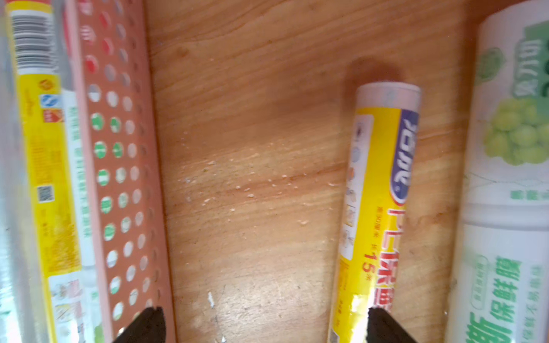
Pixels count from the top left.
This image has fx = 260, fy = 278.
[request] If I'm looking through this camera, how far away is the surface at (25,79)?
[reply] 172 mm
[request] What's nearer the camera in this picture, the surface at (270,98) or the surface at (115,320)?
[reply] The surface at (115,320)
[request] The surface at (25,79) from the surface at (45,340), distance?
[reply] 178 mm
